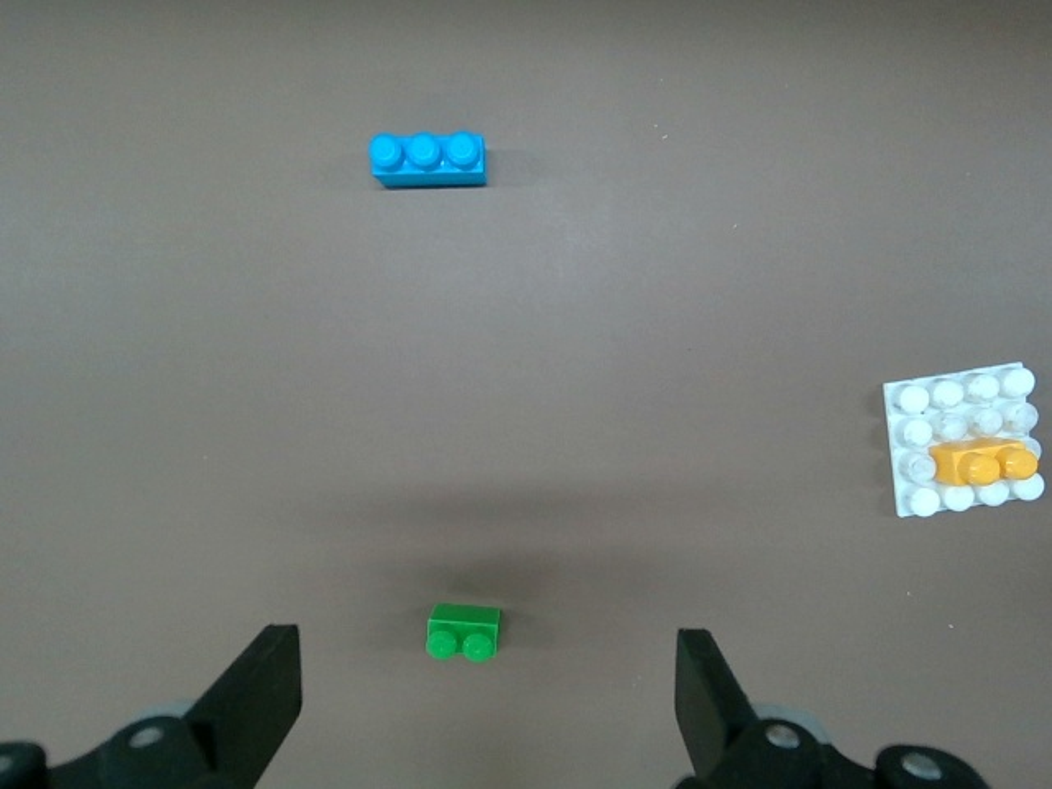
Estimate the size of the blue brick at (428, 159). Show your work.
True size ≈ 9.4 cm
Edge pixels: (370, 159), (484, 159)
Size in the image = 484 − 370 = 114 px
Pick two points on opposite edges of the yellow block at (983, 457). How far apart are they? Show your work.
True size ≈ 4.0 cm
Edge pixels: (983, 439), (983, 484)
Size in the image = 484 − 439 = 45 px
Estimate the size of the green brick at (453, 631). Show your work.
True size ≈ 6.3 cm
Edge pixels: (427, 629), (498, 635)
Size in the image = √((498 − 427)² + (635 − 629)²) = 71 px
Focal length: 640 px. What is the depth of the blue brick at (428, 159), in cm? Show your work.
Distance = focal length × true size / size in the image = 640 × 9.4 / 114 = 52.8 cm
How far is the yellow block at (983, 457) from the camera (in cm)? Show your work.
Distance = focal length × true size / size in the image = 640 × 4.0 / 45 = 56.9 cm
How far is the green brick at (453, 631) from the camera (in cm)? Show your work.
Distance = focal length × true size / size in the image = 640 × 6.3 / 71 = 56.8 cm
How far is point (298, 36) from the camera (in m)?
0.563
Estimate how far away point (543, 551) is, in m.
0.600
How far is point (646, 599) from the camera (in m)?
0.604
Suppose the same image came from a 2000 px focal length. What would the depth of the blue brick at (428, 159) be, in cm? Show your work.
Distance = focal length × true size / size in the image = 2000 × 9.4 / 114 = 164.9 cm
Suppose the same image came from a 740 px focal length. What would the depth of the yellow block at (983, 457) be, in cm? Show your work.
Distance = focal length × true size / size in the image = 740 × 4.0 / 45 = 65.8 cm
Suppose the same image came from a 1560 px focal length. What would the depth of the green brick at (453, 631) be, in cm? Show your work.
Distance = focal length × true size / size in the image = 1560 × 6.3 / 71 = 138.4 cm
